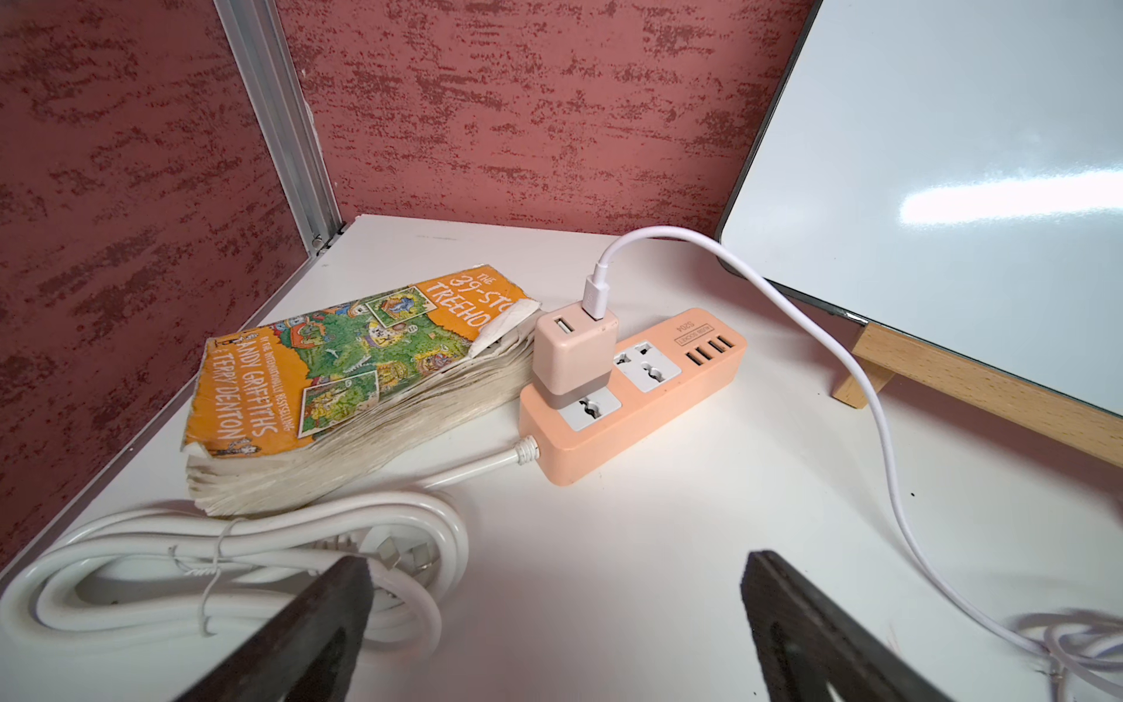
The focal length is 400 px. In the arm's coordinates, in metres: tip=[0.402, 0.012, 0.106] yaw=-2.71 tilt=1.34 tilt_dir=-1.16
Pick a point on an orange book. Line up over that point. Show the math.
Orange book: pixel (341, 358)
Going straight down, the gripper lands at: (541, 681)
Offset right in the image ≈ -0.127 m
Offset up in the image ≈ 0.140 m
Image right, in the arm's axes = (cos(yaw), sin(yaw)) = (cos(-2.71), sin(-2.71)) = (-0.908, -0.418)
Image up, in the arm's axes = (-sin(yaw), cos(yaw)) = (0.418, -0.908)
Move = offset right * image right + offset up * image up = -0.127 * (-0.908, -0.418) + 0.140 * (0.418, -0.908) = (0.174, -0.074) m
Goal = tip + move = (0.402, 0.012) + (0.174, -0.074) = (0.576, -0.062) m
Length of the move = sqrt(0.174^2 + (-0.074)^2) = 0.189 m
Lined up already (within 0.02 m)? 0.189 >= 0.02, so no
